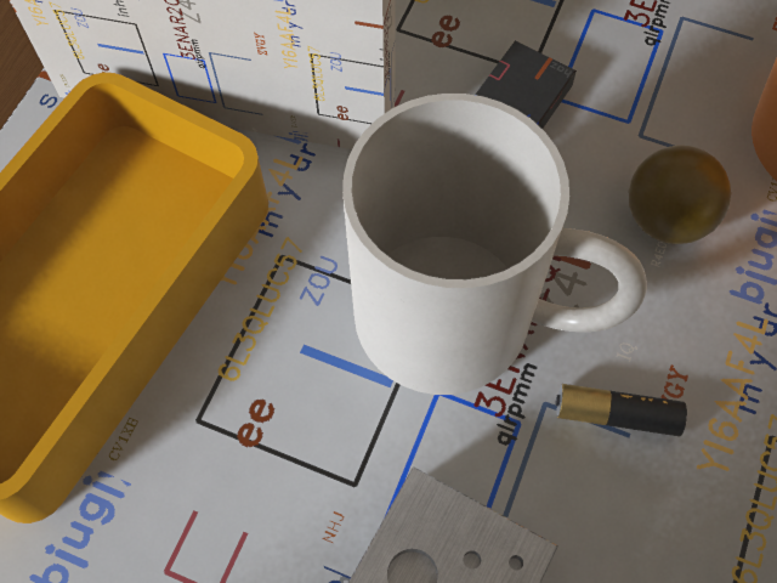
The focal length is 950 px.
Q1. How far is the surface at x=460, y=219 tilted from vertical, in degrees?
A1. 0°.

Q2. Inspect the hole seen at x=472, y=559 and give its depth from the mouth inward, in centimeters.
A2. 0.5 centimetres.

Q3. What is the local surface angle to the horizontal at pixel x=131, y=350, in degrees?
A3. 89°.

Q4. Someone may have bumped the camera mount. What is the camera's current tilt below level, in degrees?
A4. 65°.

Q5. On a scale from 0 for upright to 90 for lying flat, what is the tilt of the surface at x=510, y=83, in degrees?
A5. 90°.

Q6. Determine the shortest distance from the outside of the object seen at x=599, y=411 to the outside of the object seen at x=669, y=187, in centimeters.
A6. 6.9 centimetres.

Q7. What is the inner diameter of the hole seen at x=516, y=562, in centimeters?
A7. 0.5 centimetres.

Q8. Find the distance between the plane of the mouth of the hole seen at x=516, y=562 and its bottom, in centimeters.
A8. 0.6 centimetres.

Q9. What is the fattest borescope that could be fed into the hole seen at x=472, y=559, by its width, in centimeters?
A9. 0.6 centimetres.

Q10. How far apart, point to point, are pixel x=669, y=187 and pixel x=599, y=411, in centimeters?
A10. 9.8 centimetres.

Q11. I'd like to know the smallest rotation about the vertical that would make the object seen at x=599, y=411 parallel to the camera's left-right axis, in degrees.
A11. 9°.

